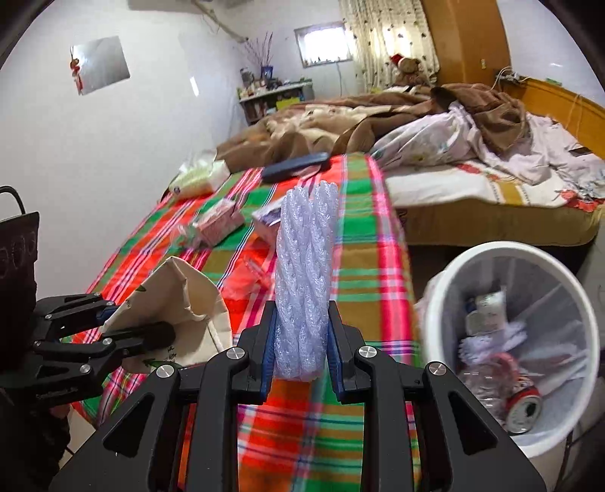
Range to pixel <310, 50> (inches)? Maybe 74.7 inches.
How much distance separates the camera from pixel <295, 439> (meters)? Close to 0.130 meters.
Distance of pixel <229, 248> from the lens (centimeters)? 32.7 centimeters from the camera.
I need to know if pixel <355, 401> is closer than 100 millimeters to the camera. Yes.
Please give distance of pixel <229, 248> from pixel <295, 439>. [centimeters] Approximately 26.1 centimeters.
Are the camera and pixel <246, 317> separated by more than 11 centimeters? Yes.
